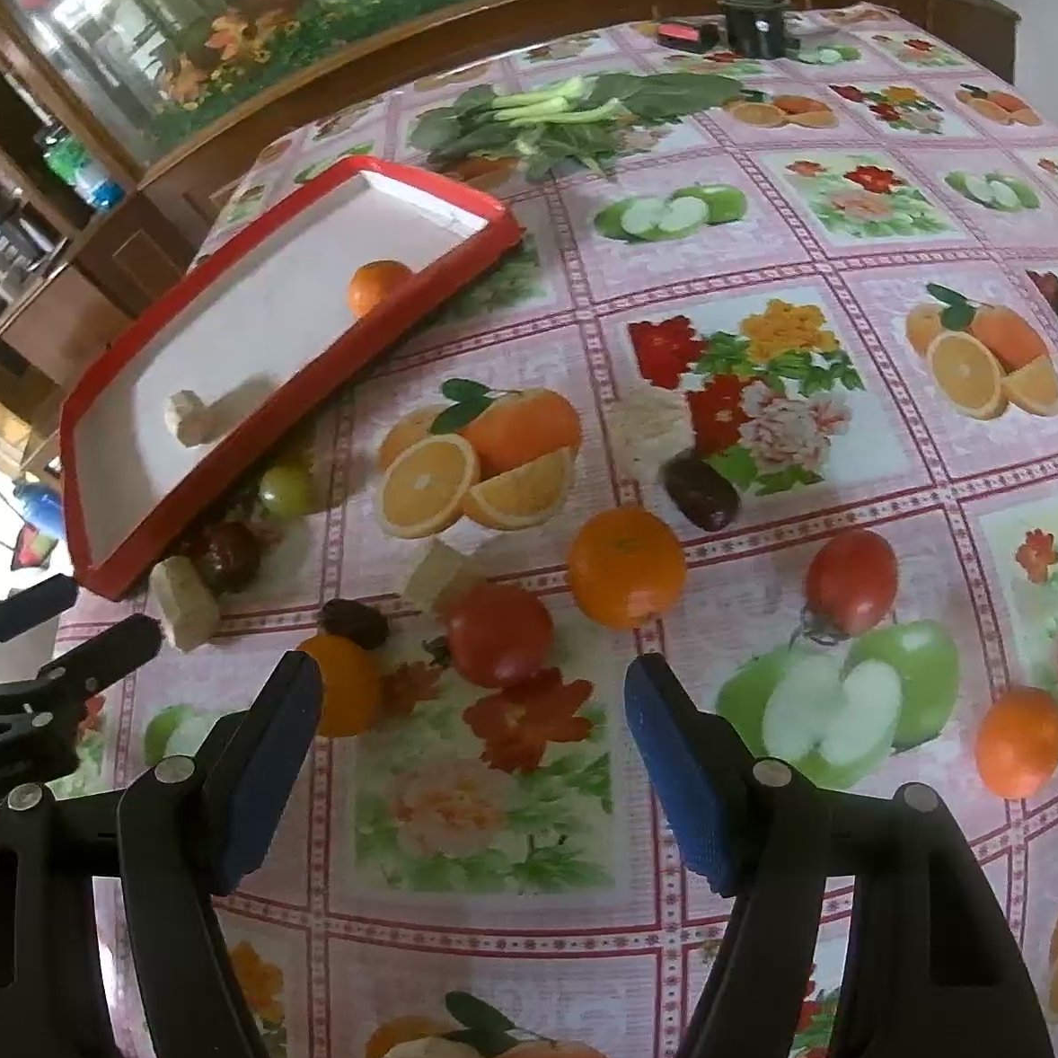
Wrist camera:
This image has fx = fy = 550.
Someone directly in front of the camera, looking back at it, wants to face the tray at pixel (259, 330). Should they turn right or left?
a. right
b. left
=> a
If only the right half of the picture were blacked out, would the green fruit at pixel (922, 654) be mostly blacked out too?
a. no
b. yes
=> b
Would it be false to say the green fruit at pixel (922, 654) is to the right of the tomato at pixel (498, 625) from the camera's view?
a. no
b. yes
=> a
